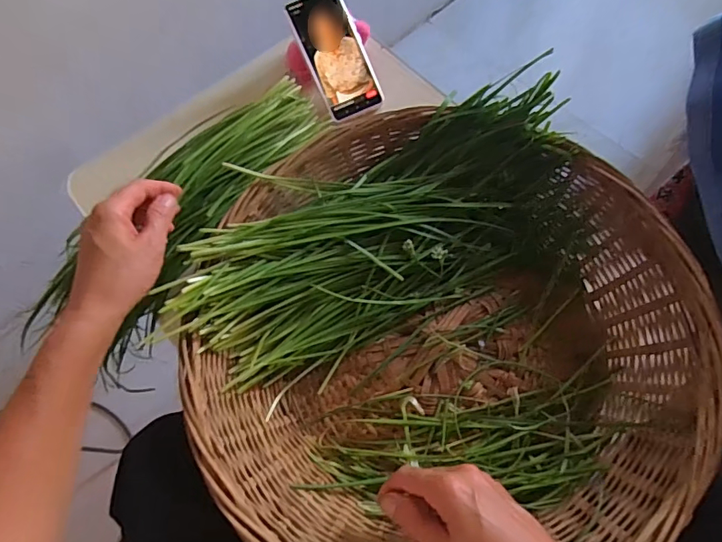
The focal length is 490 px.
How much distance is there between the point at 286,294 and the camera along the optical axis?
0.491 m

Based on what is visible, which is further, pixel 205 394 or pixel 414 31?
pixel 414 31

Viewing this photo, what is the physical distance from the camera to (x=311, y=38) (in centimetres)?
64.7

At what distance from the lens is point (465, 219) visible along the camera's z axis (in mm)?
547

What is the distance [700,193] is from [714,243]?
0.284 ft

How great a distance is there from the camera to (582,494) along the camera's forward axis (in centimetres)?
44.0

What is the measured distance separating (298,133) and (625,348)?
44.6 centimetres

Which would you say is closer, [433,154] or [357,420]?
[357,420]

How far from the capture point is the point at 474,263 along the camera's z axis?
543mm

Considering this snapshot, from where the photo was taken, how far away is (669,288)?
470 millimetres

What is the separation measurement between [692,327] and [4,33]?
95.1cm

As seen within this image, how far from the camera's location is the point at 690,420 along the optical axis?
426 mm

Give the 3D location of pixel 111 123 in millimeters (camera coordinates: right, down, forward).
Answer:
(-443, -262, 872)

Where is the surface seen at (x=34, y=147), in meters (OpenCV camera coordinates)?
(-0.541, -0.204, 0.813)

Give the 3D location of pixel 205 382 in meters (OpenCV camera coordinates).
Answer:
(-0.146, 0.104, 0.460)

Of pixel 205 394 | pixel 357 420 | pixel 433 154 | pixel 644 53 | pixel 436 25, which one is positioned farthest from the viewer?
pixel 644 53

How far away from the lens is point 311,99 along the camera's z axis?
25.08 inches

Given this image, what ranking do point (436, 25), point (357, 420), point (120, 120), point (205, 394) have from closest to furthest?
point (205, 394) → point (357, 420) → point (120, 120) → point (436, 25)

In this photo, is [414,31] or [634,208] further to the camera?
[414,31]

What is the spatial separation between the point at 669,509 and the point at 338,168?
44.5cm

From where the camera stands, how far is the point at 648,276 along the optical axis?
1.599 feet

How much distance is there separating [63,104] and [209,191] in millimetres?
438

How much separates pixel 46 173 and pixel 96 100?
0.500ft
